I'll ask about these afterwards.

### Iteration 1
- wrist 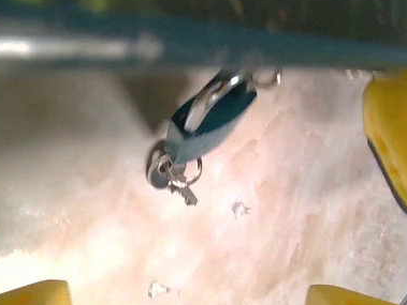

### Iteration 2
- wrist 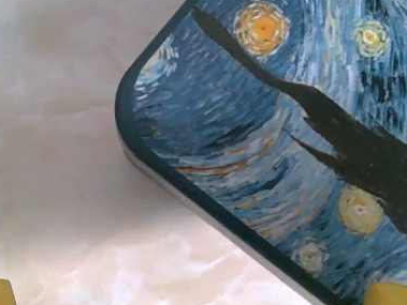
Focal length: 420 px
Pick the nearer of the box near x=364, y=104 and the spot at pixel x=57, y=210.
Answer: the box near x=364, y=104
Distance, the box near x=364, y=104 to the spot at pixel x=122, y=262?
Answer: 104 mm
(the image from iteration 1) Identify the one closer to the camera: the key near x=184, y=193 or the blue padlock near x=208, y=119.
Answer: the blue padlock
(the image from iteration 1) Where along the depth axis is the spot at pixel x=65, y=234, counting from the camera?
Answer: 113 mm
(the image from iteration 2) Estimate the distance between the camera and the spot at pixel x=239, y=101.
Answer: 94 mm
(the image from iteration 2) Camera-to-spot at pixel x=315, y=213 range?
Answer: 95 mm
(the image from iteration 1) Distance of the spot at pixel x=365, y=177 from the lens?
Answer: 313 mm
